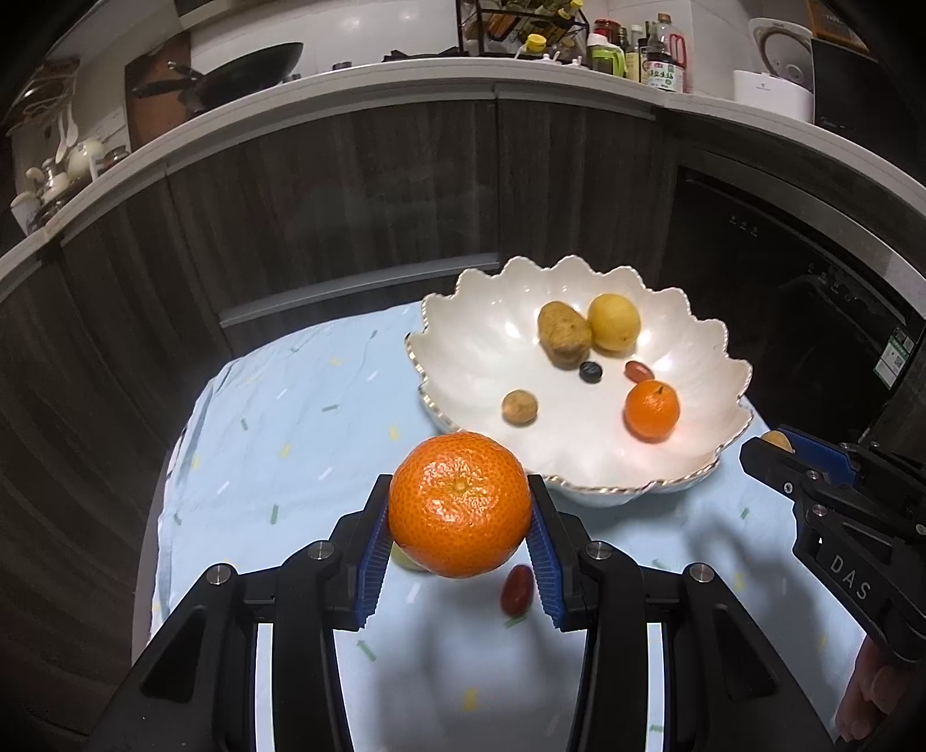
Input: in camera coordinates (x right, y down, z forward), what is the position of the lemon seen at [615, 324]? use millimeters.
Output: (146, -64, 303)
